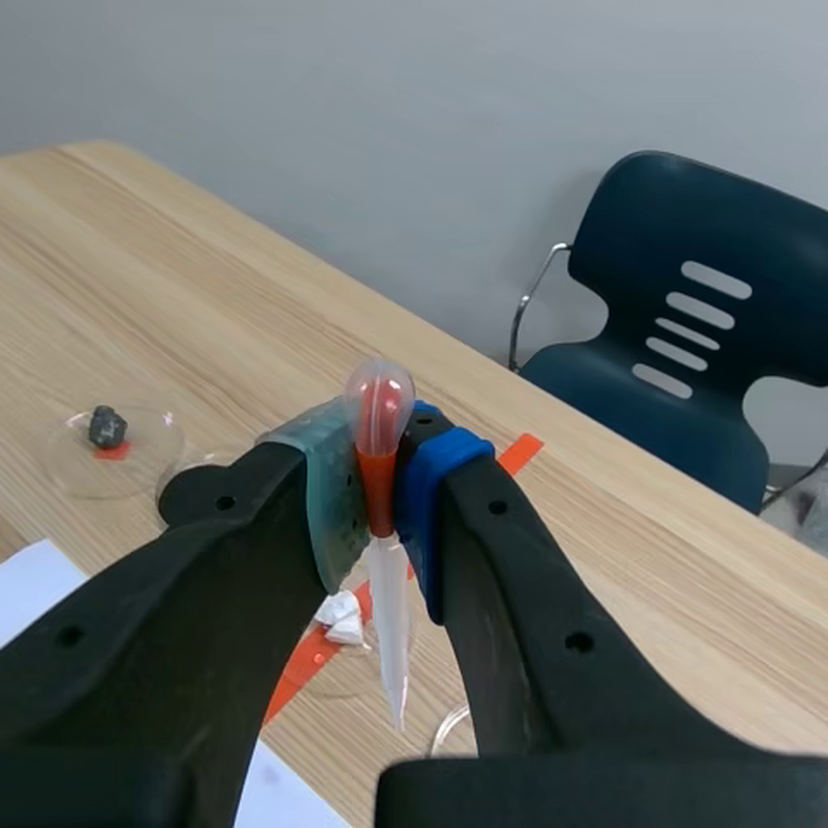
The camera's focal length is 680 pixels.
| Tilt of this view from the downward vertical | 48° |
